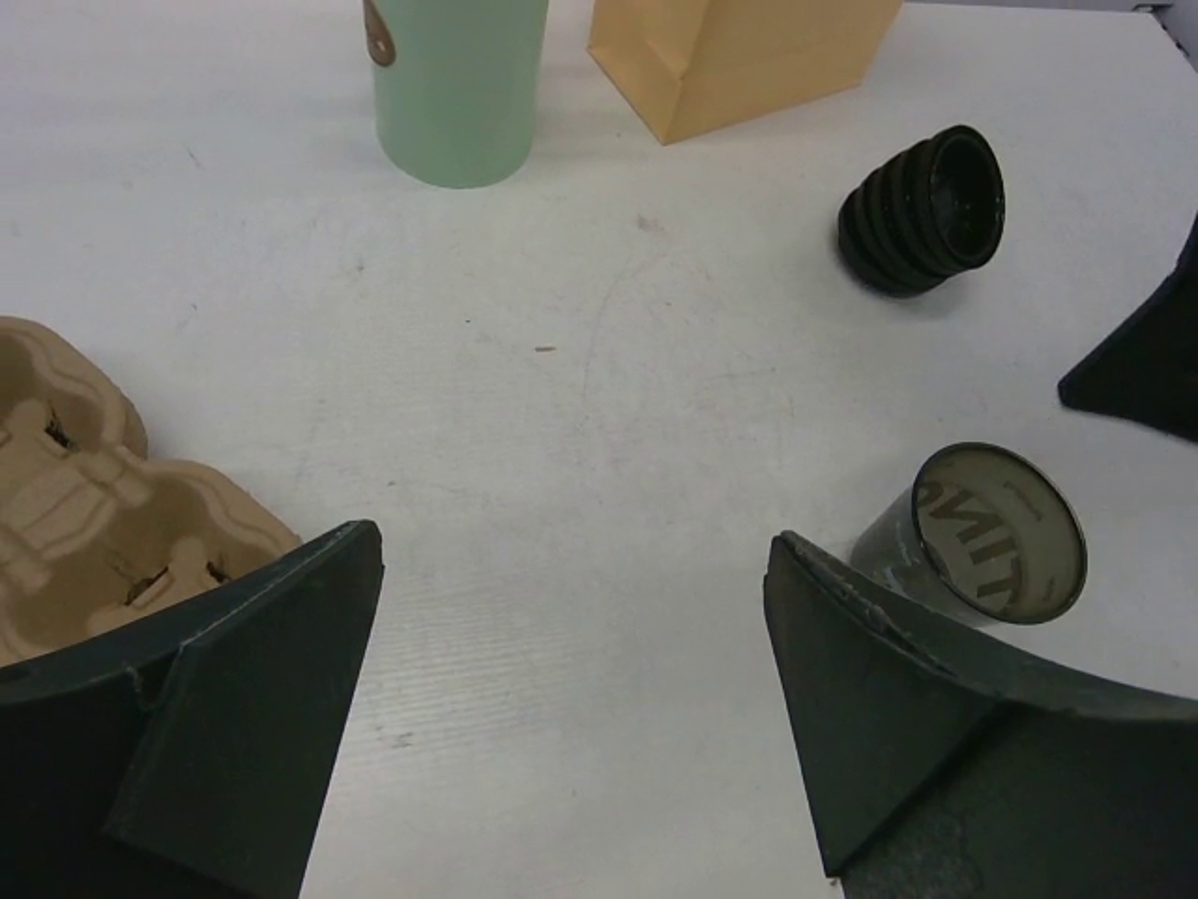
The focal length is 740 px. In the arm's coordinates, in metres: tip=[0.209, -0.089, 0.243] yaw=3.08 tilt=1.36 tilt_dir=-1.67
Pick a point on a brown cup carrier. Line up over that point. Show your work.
Brown cup carrier: pixel (75, 508)
Where the gripper would land: (499, 707)
Error right in the image: about -0.180 m
Error up in the image: about 0.059 m
Image right, in the arm's axes = (cos(yaw), sin(yaw)) = (cos(3.08), sin(3.08)) = (-0.998, 0.062)
Image up, in the arm's axes = (-sin(yaw), cos(yaw)) = (-0.062, -0.998)
Move = error right * image right + error up * image up = -0.180 * (-0.998, 0.062) + 0.059 * (-0.062, -0.998) = (0.176, -0.070) m
Target = tip + move = (0.209, -0.089) + (0.176, -0.070) = (0.385, -0.159) m
Length of the move = sqrt(0.176^2 + (-0.070)^2) = 0.189 m
Already lined up (within 0.02 m)? 0.189 >= 0.02, so no
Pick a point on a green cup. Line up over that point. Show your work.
Green cup: pixel (459, 96)
Where the gripper would land: (499, 707)
Error right in the image: about -0.052 m
Error up in the image: about 0.331 m
Image right, in the arm's axes = (cos(yaw), sin(yaw)) = (cos(3.08), sin(3.08)) = (-0.998, 0.062)
Image up, in the arm's axes = (-sin(yaw), cos(yaw)) = (-0.062, -0.998)
Move = error right * image right + error up * image up = -0.052 * (-0.998, 0.062) + 0.331 * (-0.062, -0.998) = (0.031, -0.334) m
Target = tip + move = (0.209, -0.089) + (0.031, -0.334) = (0.240, -0.423) m
Length of the move = sqrt(0.031^2 + (-0.334)^2) = 0.335 m
Already lined up (within 0.02 m)? 0.335 >= 0.02, so no
